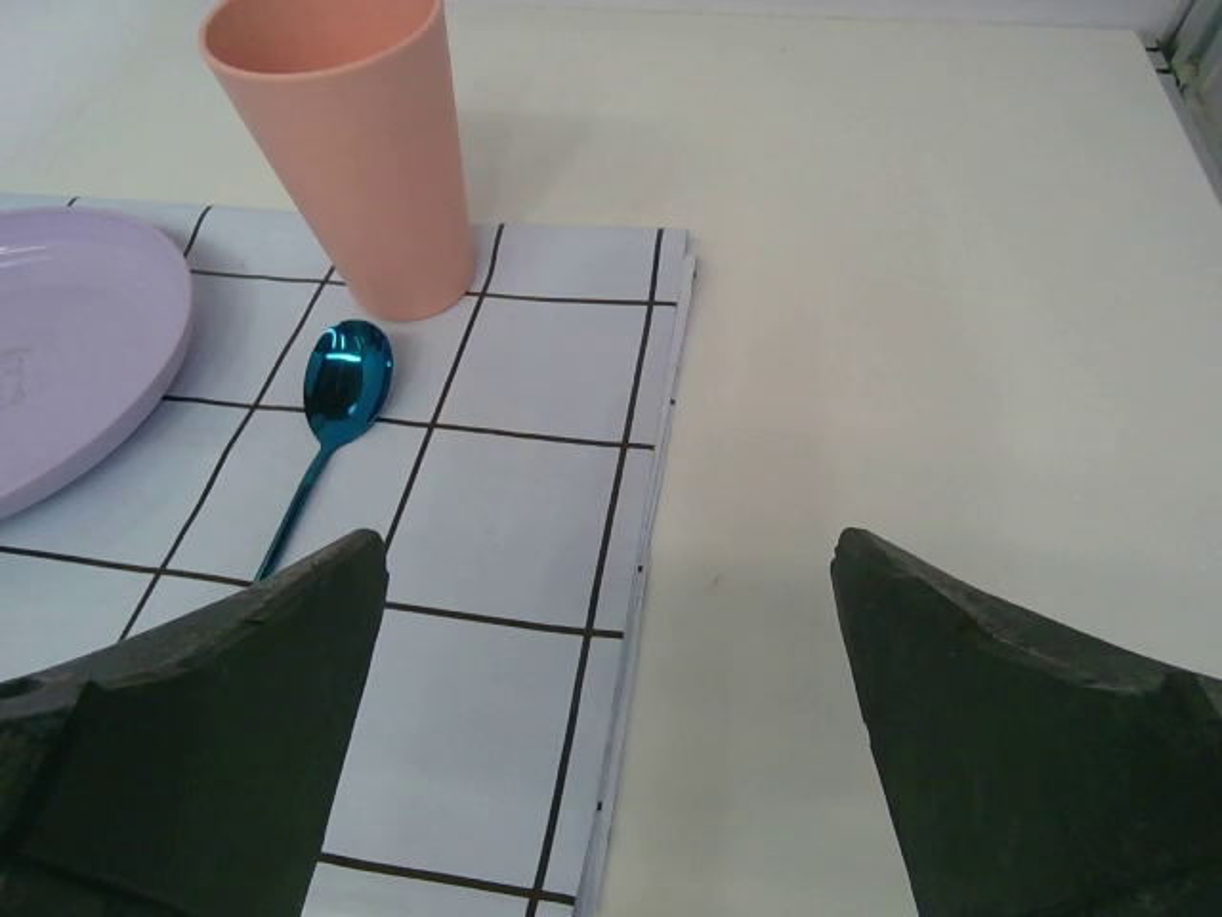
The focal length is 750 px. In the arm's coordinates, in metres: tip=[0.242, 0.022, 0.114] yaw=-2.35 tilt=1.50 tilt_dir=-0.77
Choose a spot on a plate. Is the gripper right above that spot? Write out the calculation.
Plate: pixel (96, 287)
Where the gripper would land: (633, 713)
Gap right in the image ≈ -0.266 m
Gap up in the image ≈ 0.212 m
Image right, in the arm's axes = (cos(yaw), sin(yaw)) = (cos(-2.35), sin(-2.35)) = (-0.703, -0.711)
Image up, in the arm's axes = (-sin(yaw), cos(yaw)) = (0.711, -0.703)
Move = gap right × image right + gap up × image up = -0.266 × (-0.703, -0.711) + 0.212 × (0.711, -0.703) = (0.338, 0.040) m
New position = tip + move = (0.242, 0.022) + (0.338, 0.040) = (0.580, 0.062) m
Length of the move = √(0.338² + 0.040²) = 0.340 m
Lined up (within 0.02 m)? 0.340 ≥ 0.02, so no
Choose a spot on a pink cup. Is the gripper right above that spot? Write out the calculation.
Pink cup: pixel (340, 86)
Where the gripper would land: (633, 713)
Gap right in the image ≈ -0.089 m
Gap up in the image ≈ 0.173 m
Image right, in the arm's axes = (cos(yaw), sin(yaw)) = (cos(-2.35), sin(-2.35)) = (-0.703, -0.711)
Image up, in the arm's axes = (-sin(yaw), cos(yaw)) = (0.711, -0.703)
Move = gap right × image right + gap up × image up = -0.089 × (-0.703, -0.711) + 0.173 × (0.711, -0.703) = (0.186, -0.058) m
New position = tip + move = (0.242, 0.022) + (0.186, -0.058) = (0.428, -0.036) m
Length of the move = √(0.186² + (-0.058)²) = 0.195 m
Lined up (within 0.02 m)? 0.195 ≥ 0.02, so no
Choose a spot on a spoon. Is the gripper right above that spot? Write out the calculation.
Spoon: pixel (350, 367)
Where the gripper would land: (633, 713)
Gap right in the image ≈ -0.113 m
Gap up in the image ≈ 0.134 m
Image right, in the arm's axes = (cos(yaw), sin(yaw)) = (cos(-2.35), sin(-2.35)) = (-0.703, -0.711)
Image up, in the arm's axes = (-sin(yaw), cos(yaw)) = (0.711, -0.703)
Move = gap right × image right + gap up × image up = -0.113 × (-0.703, -0.711) + 0.134 × (0.711, -0.703) = (0.175, -0.014) m
New position = tip + move = (0.242, 0.022) + (0.175, -0.014) = (0.417, 0.008) m
Length of the move = √(0.175² + (-0.014)²) = 0.176 m
Lined up (within 0.02 m)? 0.176 ≥ 0.02, so no
